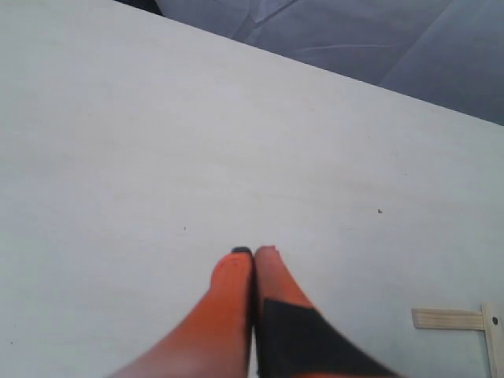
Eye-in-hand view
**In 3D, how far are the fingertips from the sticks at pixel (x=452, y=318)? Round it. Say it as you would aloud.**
Thirty-seven centimetres.

